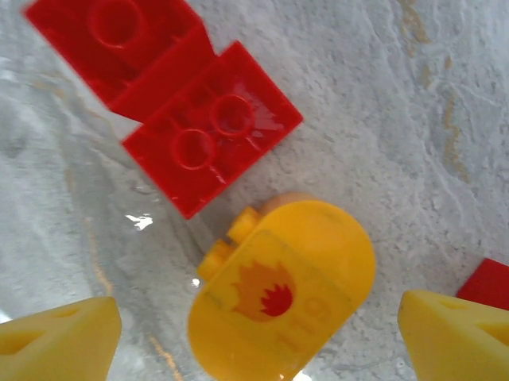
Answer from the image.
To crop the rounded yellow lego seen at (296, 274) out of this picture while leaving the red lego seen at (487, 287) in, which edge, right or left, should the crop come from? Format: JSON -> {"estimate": "left"}
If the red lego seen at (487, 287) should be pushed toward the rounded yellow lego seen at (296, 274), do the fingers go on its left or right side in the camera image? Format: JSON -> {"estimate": "right"}
